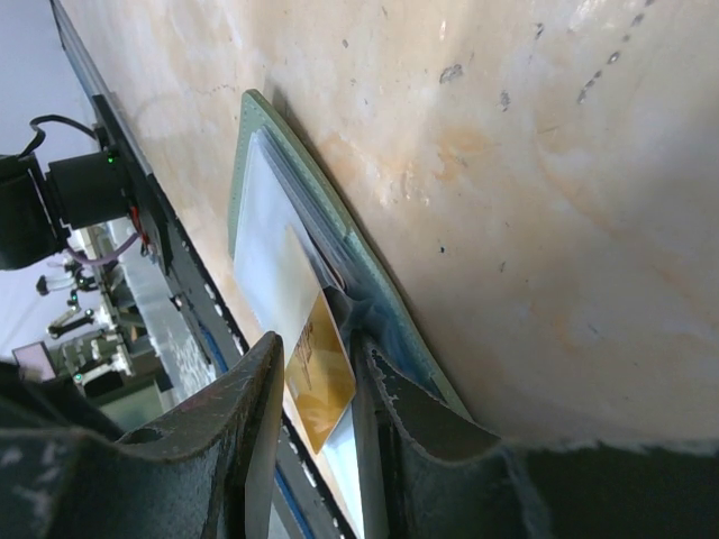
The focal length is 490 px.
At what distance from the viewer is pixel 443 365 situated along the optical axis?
123 millimetres

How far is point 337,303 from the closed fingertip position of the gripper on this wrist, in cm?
1.7

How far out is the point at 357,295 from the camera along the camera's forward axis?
0.436ft

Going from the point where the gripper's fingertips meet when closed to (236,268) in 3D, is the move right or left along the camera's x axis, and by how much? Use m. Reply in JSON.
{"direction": "left", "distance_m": 0.041}

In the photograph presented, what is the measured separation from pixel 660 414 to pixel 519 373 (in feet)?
0.09

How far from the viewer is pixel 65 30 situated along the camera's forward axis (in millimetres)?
533

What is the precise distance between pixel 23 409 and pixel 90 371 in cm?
352.2

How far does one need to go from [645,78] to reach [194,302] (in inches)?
14.34

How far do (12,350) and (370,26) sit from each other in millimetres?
4072

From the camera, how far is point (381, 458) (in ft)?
0.26

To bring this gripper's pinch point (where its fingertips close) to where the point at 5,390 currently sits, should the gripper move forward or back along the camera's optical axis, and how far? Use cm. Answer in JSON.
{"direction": "forward", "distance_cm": 2.6}

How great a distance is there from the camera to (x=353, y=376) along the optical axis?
0.14 meters

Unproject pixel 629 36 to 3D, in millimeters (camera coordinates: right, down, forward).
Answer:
(34, -29, 63)

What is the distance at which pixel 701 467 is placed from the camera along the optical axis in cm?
3.4

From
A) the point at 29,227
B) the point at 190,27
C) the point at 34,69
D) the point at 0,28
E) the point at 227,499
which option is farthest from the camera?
the point at 34,69

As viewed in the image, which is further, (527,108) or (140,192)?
(140,192)

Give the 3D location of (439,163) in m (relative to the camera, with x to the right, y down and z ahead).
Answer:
(0.016, -0.021, 0.100)

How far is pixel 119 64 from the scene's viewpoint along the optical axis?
1.143 ft

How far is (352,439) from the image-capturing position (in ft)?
0.54

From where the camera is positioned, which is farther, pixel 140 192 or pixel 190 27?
pixel 140 192

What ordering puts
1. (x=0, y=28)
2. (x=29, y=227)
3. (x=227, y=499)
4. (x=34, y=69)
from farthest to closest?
(x=34, y=69), (x=0, y=28), (x=29, y=227), (x=227, y=499)

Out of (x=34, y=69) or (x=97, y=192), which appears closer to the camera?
(x=97, y=192)

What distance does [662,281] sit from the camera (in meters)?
0.07

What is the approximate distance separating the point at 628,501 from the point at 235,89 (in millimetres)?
179

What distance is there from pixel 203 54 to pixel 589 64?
16.8 centimetres

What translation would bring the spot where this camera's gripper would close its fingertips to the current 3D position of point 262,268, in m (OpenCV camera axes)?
(-0.024, -0.022, 0.034)

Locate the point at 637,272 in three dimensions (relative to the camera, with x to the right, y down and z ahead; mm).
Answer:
(40, 0, 73)
